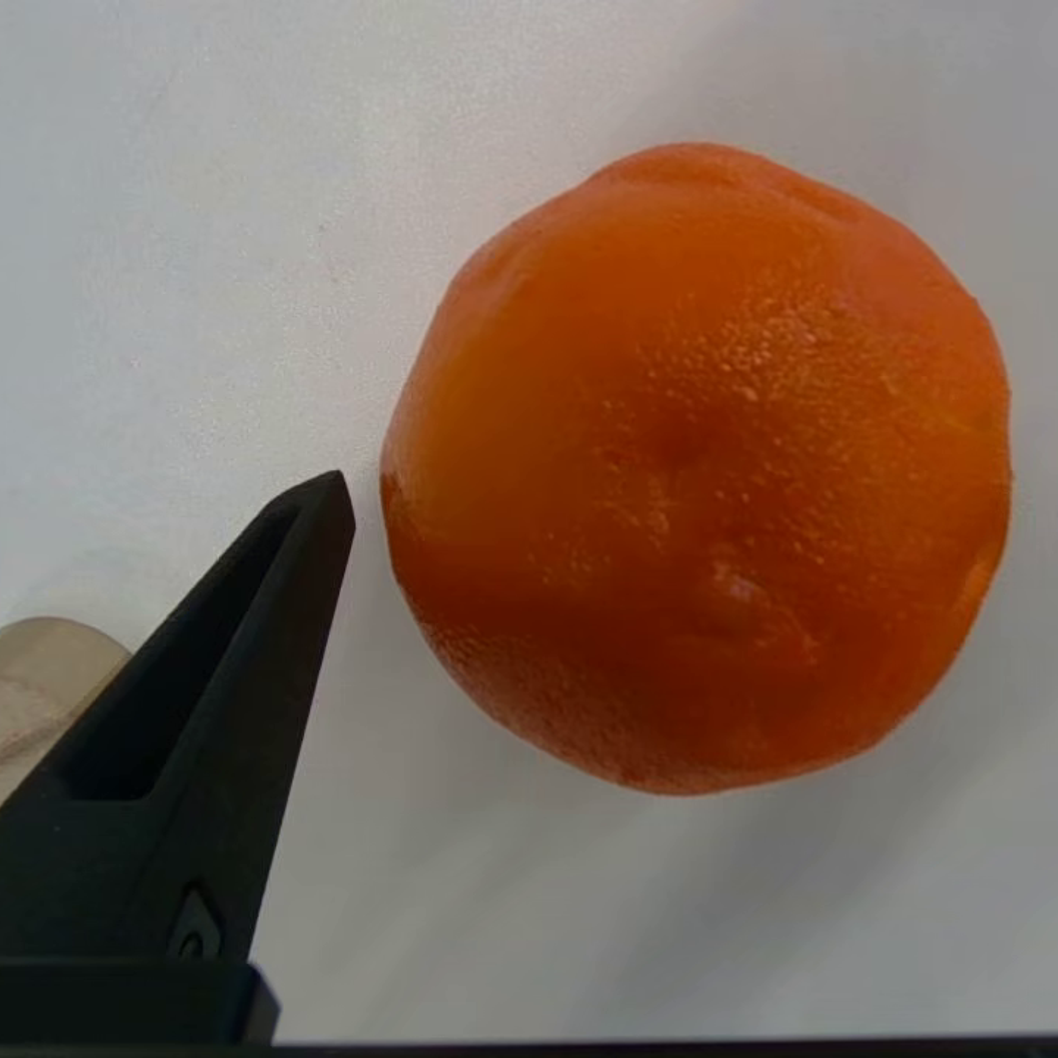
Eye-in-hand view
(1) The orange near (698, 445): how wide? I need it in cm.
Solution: ~6.2 centimeters.
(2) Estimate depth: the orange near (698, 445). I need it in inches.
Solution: ~3.2 inches.
